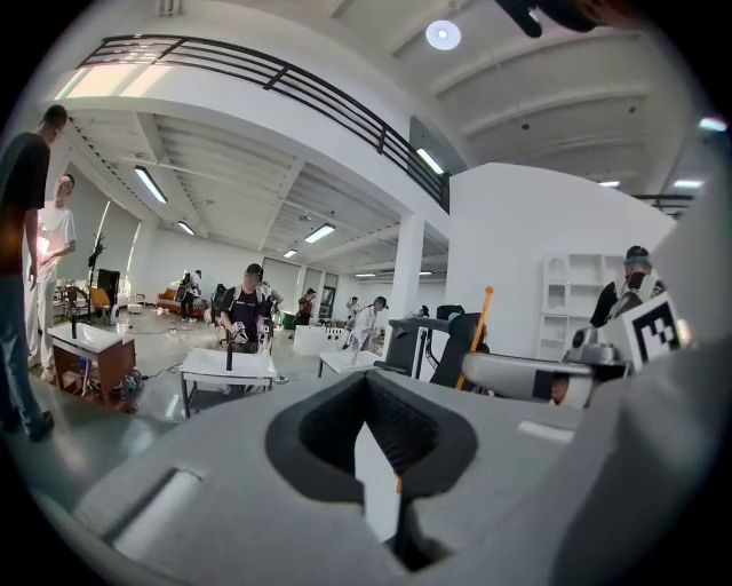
measured depth of the spot at pixel column 278, row 369 (feet): 9
which nearer the spot at pixel column 495, row 210 or the spot at pixel column 305, row 347: spot at pixel column 495, row 210
range to the spot at pixel column 501, row 338 (feet): 6
3D dist the spot at pixel column 278, row 369 to the spot at pixel column 305, row 347 (feet): 4
